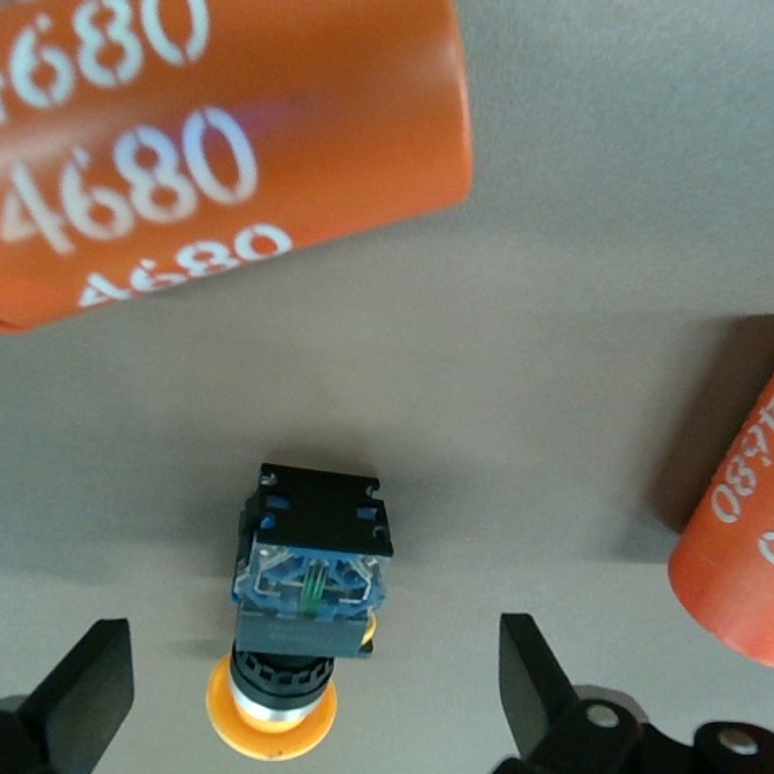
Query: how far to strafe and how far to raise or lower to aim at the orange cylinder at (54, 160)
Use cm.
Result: 2.8 cm to the left, then 9.9 cm up
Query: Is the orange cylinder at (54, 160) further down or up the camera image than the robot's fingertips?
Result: up
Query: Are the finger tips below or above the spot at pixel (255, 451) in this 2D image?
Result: below
